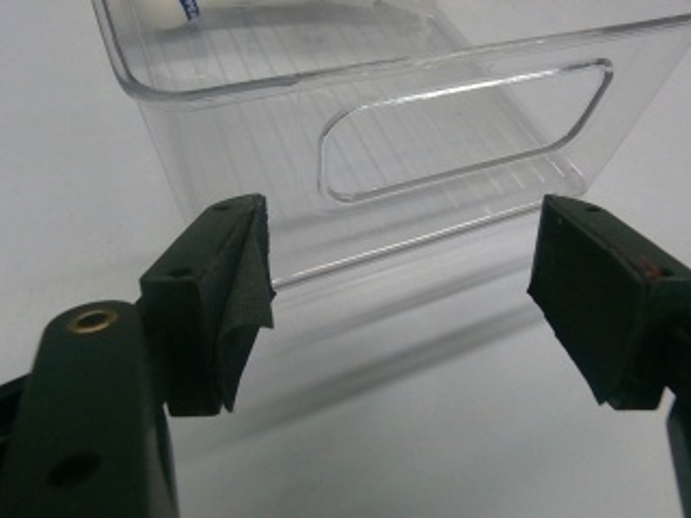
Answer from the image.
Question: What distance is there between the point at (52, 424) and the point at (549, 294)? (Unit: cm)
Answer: approximately 9.3 cm

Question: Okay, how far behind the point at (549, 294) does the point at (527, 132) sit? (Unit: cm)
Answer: approximately 10.5 cm

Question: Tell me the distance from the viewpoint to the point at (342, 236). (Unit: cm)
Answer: approximately 17.0 cm

